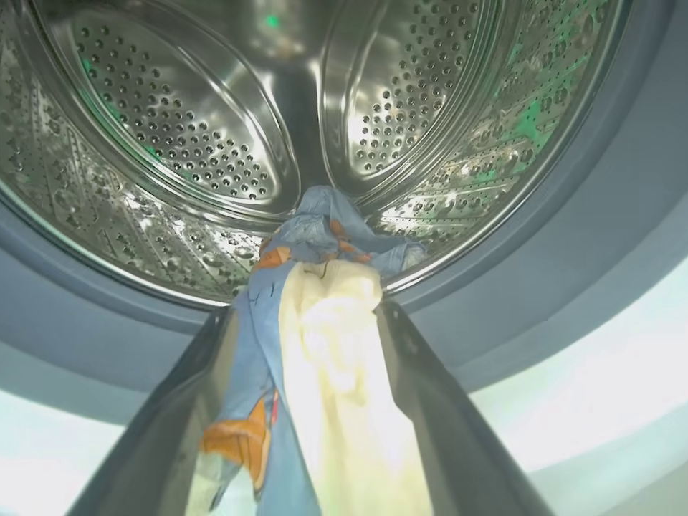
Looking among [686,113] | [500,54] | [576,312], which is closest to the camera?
[686,113]

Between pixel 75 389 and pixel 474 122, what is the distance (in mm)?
438

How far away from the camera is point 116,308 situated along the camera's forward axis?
0.591 ft

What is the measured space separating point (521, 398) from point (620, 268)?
7.6 centimetres

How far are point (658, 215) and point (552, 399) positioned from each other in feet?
0.324

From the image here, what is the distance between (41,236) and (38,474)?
0.388ft

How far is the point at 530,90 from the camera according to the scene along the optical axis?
0.357m

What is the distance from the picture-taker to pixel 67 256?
17.2 cm

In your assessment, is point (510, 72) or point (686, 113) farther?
point (510, 72)

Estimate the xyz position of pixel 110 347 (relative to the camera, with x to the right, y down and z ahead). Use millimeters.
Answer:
(-113, 44, 163)

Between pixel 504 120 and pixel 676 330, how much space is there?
0.292 metres

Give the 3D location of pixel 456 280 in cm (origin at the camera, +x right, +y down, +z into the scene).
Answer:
(6.3, 1.3, 20.4)

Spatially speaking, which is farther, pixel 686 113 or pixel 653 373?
pixel 653 373

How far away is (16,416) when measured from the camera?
0.136 metres

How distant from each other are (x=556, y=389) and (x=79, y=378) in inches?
8.55

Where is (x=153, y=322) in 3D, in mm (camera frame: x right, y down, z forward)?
(-105, 36, 188)

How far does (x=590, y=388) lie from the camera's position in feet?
0.574

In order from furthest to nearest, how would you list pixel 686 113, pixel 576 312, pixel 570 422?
pixel 570 422
pixel 576 312
pixel 686 113

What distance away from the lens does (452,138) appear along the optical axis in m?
0.436

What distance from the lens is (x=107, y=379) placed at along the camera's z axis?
0.497 ft

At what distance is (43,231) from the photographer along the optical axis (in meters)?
0.164

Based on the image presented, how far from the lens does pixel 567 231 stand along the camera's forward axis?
0.160 meters

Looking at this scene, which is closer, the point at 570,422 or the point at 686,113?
the point at 686,113
